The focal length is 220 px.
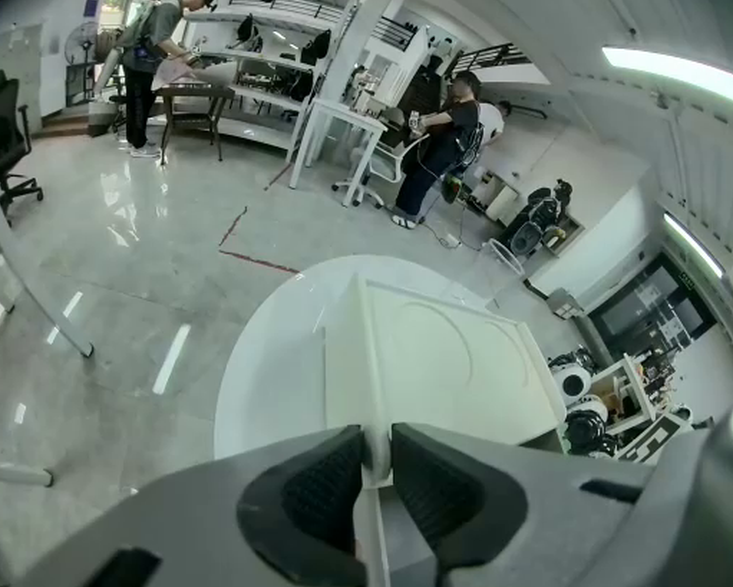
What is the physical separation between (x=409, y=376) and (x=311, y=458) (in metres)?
0.085

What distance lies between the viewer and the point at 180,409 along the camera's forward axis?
0.561 meters

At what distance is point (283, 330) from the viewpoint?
18.8 cm

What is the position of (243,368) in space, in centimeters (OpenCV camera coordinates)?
(-9.9, 5.7, 15.3)

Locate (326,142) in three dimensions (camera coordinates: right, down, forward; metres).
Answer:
(-0.521, -1.961, 2.549)

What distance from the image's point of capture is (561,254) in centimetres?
263.1

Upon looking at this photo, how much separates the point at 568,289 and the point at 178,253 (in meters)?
5.089

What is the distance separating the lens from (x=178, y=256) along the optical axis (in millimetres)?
926

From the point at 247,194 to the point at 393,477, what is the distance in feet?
6.108

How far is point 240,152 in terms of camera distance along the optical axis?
73.47 inches

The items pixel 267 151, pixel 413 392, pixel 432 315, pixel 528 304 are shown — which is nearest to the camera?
pixel 413 392

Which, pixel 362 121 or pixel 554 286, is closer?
pixel 362 121

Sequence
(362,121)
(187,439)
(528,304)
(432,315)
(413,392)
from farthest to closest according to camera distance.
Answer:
1. (528,304)
2. (362,121)
3. (187,439)
4. (432,315)
5. (413,392)

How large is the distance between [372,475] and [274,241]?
138.2cm

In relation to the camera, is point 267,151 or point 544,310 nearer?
point 267,151

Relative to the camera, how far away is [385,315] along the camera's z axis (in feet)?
0.501

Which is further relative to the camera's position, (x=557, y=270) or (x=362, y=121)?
(x=557, y=270)

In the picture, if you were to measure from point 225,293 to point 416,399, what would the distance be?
106.1 centimetres

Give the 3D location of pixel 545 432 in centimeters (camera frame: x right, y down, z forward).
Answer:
(18.0, 13.4, 15.0)

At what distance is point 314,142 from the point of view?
2.167 metres

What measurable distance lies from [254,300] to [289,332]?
909 millimetres

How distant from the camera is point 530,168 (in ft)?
10.816

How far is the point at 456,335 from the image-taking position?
6.85 inches
